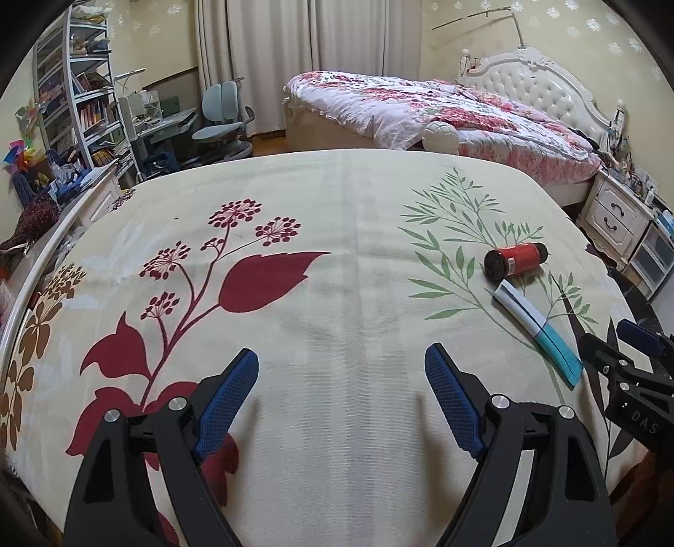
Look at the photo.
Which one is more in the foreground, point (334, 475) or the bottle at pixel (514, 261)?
The nearer one is point (334, 475).
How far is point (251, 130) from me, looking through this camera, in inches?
It's about 90.8 in away.
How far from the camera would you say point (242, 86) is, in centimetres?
About 187.3 cm.
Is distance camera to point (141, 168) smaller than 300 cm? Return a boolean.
true
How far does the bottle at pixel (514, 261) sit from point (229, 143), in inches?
102.1 in
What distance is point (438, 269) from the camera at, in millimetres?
Depth: 181 mm.
